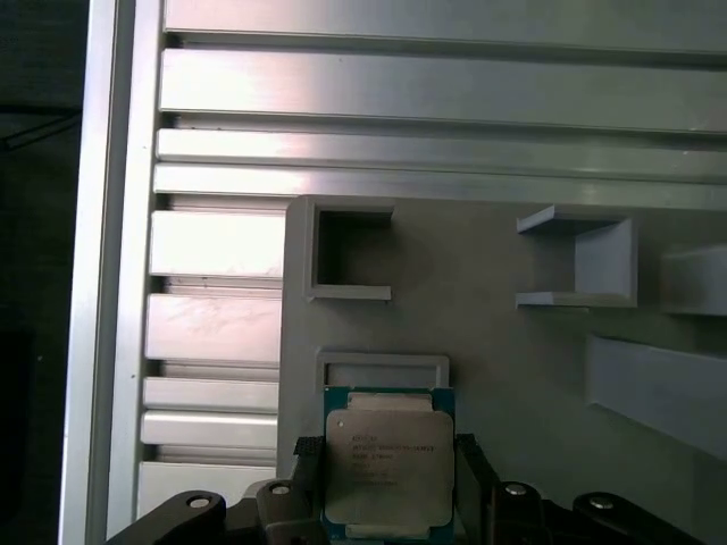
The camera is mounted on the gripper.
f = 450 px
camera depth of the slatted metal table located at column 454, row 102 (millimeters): 217
